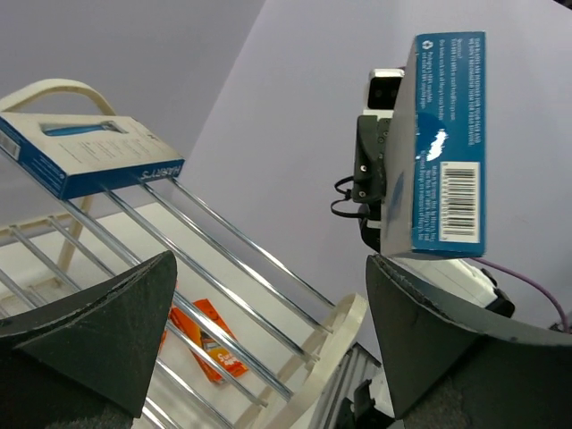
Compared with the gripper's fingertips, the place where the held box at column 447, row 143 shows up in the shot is higher.
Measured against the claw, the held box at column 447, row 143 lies right.
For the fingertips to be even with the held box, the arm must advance 0.054 m.
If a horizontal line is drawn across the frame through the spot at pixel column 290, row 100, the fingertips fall below it.
